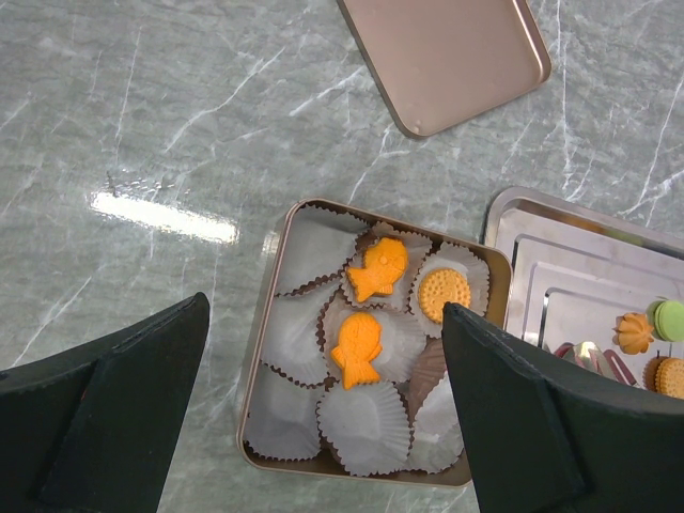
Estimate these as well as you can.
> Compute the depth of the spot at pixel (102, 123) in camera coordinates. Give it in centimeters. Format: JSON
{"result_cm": 30.1}
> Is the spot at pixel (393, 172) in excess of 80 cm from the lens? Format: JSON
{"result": false}
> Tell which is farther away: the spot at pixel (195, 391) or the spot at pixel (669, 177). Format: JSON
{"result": "spot at pixel (669, 177)"}
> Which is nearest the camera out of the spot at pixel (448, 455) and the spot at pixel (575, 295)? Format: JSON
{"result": "spot at pixel (448, 455)"}
